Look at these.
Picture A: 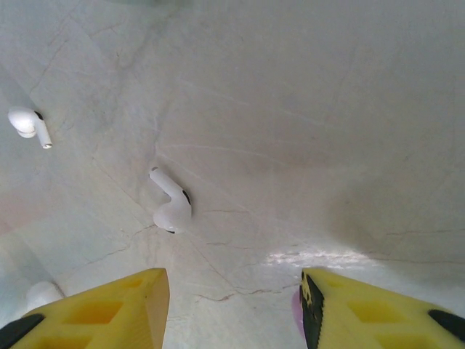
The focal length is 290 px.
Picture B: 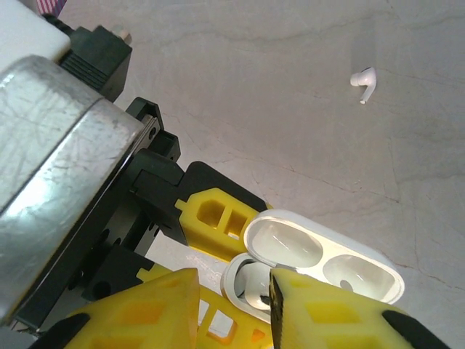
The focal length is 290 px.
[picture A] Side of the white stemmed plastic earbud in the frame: left.
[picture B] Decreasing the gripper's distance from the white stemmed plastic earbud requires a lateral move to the right.
